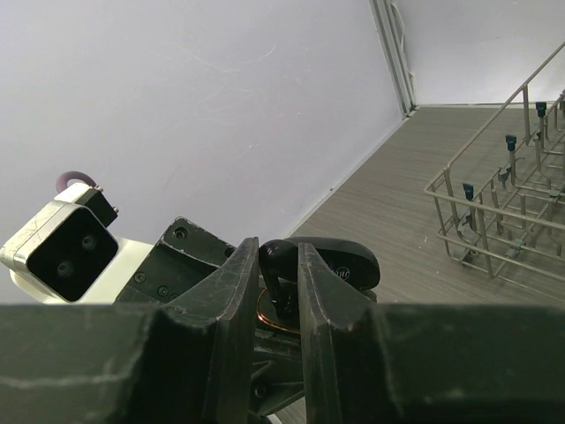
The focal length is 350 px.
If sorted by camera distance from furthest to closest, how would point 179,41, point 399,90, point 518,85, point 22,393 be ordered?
point 399,90, point 518,85, point 179,41, point 22,393

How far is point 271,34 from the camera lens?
0.637 m

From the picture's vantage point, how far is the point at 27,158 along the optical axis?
0.477 metres

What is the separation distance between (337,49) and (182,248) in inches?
26.42

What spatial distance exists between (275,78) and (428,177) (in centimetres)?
34.4

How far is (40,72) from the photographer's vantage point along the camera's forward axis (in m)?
0.461

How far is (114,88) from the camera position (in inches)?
20.27

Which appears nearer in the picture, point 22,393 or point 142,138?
point 22,393

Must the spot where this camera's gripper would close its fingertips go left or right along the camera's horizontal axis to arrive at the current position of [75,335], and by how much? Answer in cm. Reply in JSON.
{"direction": "left", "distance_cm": 1.7}

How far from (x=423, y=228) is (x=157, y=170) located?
448 mm

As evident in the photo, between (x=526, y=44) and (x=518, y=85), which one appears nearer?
(x=526, y=44)

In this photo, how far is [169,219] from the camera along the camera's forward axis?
61.6 centimetres

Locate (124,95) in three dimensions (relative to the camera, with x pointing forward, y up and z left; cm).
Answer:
(52.6, 17.7, 24.3)

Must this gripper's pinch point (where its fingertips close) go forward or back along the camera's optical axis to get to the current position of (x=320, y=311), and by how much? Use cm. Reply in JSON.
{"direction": "back", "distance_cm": 7.3}

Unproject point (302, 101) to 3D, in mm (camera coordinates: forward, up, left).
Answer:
(714, 228, -38)

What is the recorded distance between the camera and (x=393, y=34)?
31.03 inches

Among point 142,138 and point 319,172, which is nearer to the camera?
point 142,138

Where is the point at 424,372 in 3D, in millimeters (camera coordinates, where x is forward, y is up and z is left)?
(30, -14, -12)

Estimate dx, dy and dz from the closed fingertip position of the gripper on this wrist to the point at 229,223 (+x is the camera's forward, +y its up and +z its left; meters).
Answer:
(0.539, -0.007, 0.106)

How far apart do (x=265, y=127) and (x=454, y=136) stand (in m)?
0.378

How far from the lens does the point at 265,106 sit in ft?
2.191

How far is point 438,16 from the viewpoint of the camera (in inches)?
27.86

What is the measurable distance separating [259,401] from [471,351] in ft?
0.582

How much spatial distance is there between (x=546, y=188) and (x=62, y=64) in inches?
27.52

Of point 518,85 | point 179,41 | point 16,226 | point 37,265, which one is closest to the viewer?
point 37,265

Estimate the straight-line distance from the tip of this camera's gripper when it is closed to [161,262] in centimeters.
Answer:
8.3

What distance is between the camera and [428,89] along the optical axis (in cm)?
84.3
